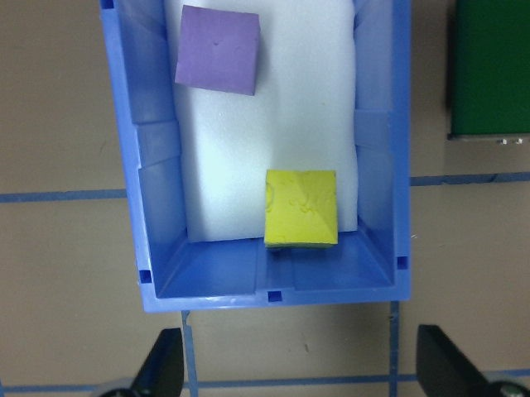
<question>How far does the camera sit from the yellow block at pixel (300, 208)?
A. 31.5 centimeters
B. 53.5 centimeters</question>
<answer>A. 31.5 centimeters</answer>
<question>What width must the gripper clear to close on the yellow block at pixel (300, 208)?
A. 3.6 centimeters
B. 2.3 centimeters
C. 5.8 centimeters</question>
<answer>C. 5.8 centimeters</answer>
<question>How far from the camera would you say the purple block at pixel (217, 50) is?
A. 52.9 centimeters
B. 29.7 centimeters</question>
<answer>B. 29.7 centimeters</answer>
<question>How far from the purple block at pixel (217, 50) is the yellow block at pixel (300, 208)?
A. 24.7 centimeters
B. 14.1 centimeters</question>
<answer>B. 14.1 centimeters</answer>
